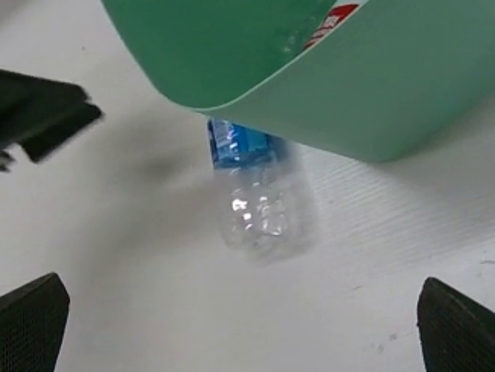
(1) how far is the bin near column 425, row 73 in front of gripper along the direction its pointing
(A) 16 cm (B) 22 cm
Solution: B
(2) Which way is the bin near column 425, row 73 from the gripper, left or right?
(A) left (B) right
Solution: B
